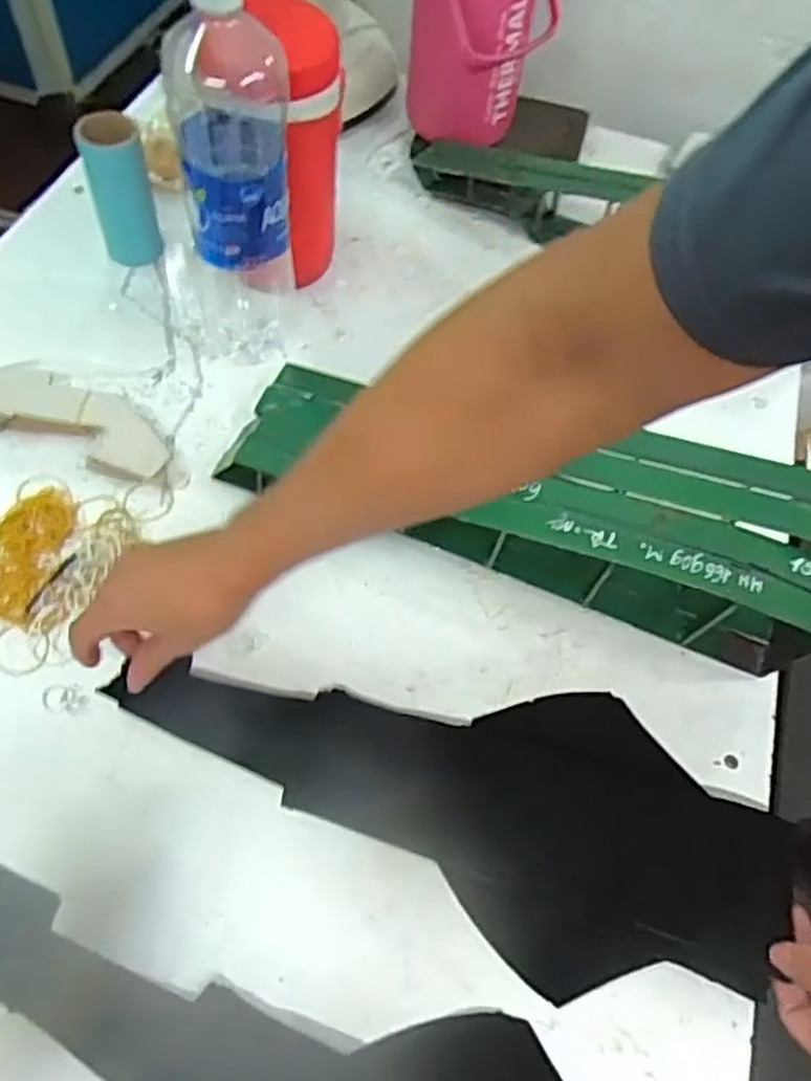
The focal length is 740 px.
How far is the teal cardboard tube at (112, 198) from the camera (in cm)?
75.2
